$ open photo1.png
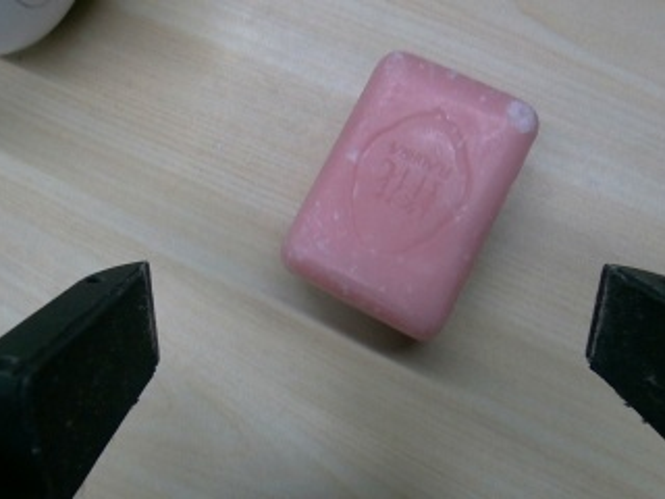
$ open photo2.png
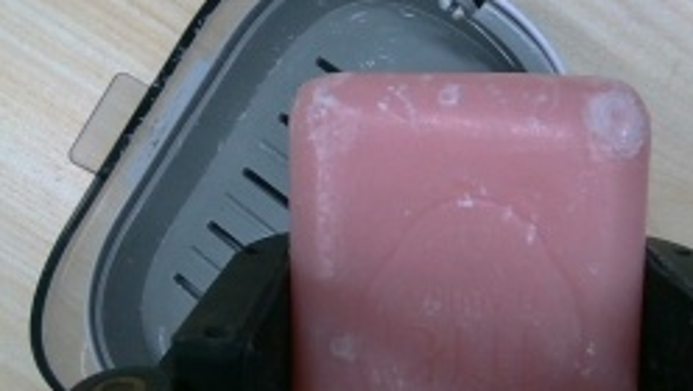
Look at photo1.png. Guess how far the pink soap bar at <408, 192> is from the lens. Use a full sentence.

By my estimate, the pink soap bar at <408, 192> is 5.0 inches from the camera.

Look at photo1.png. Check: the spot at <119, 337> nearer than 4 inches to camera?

yes

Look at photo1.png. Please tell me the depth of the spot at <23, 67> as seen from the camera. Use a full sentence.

Measured from the camera, the spot at <23, 67> is 7.1 inches away.

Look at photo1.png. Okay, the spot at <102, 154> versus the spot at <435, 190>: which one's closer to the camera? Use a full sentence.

Depth-wise, of the spot at <102, 154> and the spot at <435, 190>, the nearer is the spot at <435, 190>.

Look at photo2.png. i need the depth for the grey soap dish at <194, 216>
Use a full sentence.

Along the camera's viewing axis, the grey soap dish at <194, 216> is 6.3 inches out.

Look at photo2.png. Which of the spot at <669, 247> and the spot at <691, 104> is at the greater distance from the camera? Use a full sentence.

Comparing the spot at <691, 104> and the spot at <669, 247>, the more distant object is the spot at <691, 104>.

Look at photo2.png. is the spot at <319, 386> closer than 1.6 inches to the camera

no

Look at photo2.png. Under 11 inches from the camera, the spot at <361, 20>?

yes

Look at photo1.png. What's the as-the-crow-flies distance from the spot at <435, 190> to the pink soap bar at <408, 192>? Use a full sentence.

The spot at <435, 190> and the pink soap bar at <408, 192> sit about 0.3 inches from each other.

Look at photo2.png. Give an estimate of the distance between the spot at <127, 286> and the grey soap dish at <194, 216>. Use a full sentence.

The straight-line distance between the spot at <127, 286> and the grey soap dish at <194, 216> is 1.0 inches.

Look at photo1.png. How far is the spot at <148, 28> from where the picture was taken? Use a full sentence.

The estimated depth of the spot at <148, 28> from the camera is 7.0 inches.

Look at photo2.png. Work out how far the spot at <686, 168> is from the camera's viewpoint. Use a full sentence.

The depth of the spot at <686, 168> is 6.8 inches.

